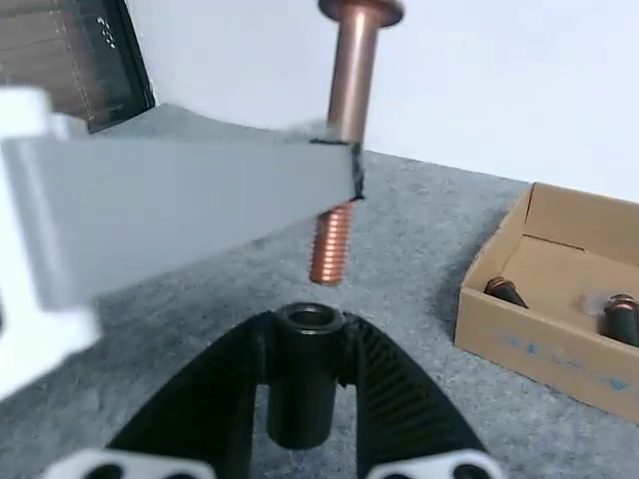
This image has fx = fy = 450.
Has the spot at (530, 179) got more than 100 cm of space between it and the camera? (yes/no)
No.

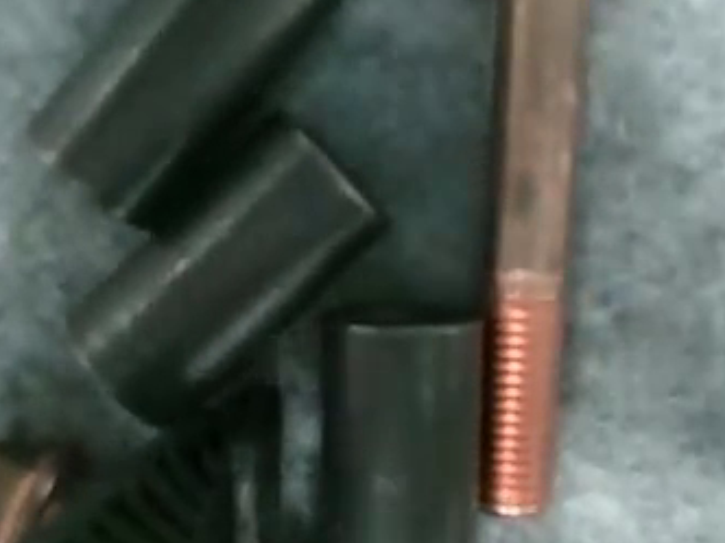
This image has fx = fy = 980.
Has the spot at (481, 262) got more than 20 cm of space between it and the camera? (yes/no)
No.

